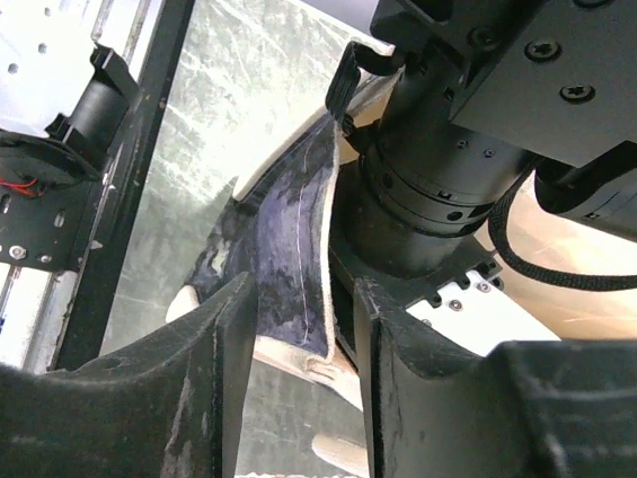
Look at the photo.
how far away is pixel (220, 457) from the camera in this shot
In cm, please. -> 9.7 cm.
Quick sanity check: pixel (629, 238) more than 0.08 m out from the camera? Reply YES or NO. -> YES.
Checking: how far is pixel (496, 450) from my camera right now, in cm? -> 3.6 cm.
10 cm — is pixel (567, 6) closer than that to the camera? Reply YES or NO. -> YES.
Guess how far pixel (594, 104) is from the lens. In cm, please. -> 9.4 cm.
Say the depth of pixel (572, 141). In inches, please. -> 4.2 in.
